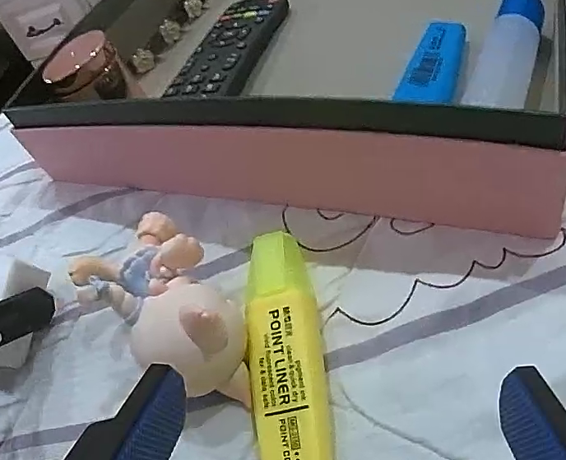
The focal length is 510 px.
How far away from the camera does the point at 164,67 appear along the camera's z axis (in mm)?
319

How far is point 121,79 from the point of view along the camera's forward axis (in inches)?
10.91

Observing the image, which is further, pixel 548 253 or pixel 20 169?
pixel 20 169

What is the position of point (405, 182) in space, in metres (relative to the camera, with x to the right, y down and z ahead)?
(0.044, -0.017, 0.177)

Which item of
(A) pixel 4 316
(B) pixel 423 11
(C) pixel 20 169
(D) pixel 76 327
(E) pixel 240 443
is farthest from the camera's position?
(C) pixel 20 169

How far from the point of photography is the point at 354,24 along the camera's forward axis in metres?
0.284

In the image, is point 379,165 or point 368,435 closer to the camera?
point 368,435

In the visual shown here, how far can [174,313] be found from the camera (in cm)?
15.6

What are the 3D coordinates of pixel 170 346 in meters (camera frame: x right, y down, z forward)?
(-0.036, 0.036, 0.154)

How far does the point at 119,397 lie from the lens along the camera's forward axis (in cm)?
18.9

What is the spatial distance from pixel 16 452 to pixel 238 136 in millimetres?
167

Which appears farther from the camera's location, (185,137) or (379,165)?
(185,137)

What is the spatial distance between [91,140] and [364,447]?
18.7 cm

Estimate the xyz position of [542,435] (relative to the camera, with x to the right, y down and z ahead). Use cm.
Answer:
(4.9, 4.0, 8.3)

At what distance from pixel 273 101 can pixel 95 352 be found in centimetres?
12.9

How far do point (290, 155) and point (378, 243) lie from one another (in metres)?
0.047

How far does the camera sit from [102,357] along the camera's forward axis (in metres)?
0.203

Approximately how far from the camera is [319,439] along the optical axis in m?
0.145

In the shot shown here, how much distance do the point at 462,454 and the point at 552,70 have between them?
0.563 ft

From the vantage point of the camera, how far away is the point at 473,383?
0.487 ft

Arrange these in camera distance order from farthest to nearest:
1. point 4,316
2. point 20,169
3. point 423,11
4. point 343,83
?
point 20,169 → point 423,11 → point 343,83 → point 4,316

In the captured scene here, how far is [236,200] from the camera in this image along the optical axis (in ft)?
0.756

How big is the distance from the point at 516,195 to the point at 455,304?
4.3 cm
